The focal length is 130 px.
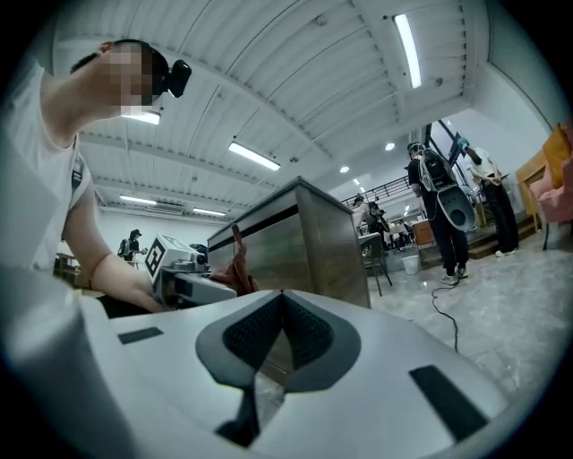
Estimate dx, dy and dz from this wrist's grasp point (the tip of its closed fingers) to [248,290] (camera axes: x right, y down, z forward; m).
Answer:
(-0.040, 0.026, 0.048)

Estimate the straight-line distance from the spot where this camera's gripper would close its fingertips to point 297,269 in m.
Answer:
0.22

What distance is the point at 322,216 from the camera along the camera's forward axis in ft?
1.26

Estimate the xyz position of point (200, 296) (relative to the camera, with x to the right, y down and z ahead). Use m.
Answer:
(-0.110, 0.091, 0.146)

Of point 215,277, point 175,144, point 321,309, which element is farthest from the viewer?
point 175,144

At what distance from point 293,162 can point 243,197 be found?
2.23 m

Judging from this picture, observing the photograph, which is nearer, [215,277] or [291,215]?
[215,277]

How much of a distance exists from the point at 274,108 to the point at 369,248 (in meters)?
2.51

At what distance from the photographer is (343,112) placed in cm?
194.5

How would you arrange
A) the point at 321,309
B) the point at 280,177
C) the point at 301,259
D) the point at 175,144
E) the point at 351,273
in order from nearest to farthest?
the point at 321,309, the point at 301,259, the point at 351,273, the point at 175,144, the point at 280,177

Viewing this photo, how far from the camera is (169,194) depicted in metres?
3.20

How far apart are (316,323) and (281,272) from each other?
0.29 metres

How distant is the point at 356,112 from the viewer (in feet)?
6.17

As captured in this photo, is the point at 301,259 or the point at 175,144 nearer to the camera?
the point at 301,259

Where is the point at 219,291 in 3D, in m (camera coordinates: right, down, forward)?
(-0.083, 0.082, 0.149)

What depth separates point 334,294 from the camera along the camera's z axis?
0.31 meters

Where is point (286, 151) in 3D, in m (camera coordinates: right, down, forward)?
(-0.006, -1.687, 2.863)

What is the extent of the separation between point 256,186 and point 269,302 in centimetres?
400.9

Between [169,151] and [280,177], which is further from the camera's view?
[280,177]

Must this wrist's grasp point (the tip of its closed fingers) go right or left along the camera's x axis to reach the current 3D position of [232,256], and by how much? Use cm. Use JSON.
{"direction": "left", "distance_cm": 22.9}

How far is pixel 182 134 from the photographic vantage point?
1857 mm

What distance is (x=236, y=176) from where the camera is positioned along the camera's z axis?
3.28 m

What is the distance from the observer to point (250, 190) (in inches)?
162.55

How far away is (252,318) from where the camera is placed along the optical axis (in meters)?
0.07

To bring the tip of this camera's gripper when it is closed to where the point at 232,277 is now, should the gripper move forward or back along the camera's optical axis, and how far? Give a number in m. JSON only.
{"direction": "forward", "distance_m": 0.053}

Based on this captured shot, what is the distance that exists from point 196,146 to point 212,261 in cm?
274.3

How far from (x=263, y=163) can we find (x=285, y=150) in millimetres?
591
